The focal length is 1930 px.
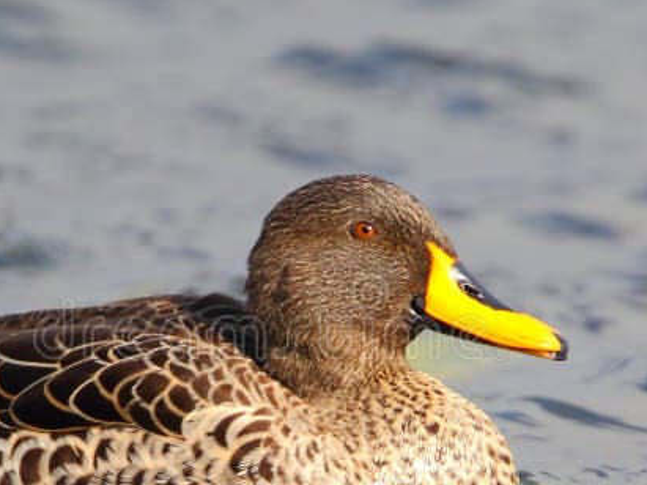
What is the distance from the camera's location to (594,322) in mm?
11437

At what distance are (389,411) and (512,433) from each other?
1.78m

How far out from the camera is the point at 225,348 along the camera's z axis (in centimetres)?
819

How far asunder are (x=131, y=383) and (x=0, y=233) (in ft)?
15.9

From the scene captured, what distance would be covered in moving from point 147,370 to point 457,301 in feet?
4.49

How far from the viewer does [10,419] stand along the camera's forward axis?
7969mm

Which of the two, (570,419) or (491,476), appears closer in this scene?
(491,476)

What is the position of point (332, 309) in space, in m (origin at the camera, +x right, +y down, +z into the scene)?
(0.04, 0.28, 8.23)

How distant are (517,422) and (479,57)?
641cm

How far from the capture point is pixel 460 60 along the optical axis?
15806 millimetres

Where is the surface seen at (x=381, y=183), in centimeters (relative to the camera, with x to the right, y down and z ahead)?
(25, -25, 831)

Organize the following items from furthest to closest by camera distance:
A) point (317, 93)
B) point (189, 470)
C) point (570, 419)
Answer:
1. point (317, 93)
2. point (570, 419)
3. point (189, 470)

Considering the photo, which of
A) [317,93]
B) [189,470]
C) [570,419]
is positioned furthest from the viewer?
[317,93]

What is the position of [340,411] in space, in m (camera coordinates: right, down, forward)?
(0.07, 0.71, 8.12)

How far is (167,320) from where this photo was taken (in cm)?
833

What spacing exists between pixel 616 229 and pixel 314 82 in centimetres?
346

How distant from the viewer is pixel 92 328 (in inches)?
322

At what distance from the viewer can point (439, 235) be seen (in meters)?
8.30

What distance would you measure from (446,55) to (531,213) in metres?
3.03

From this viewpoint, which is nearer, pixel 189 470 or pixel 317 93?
pixel 189 470

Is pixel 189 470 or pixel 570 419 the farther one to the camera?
pixel 570 419

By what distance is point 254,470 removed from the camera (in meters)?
7.75

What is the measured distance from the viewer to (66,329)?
818 cm
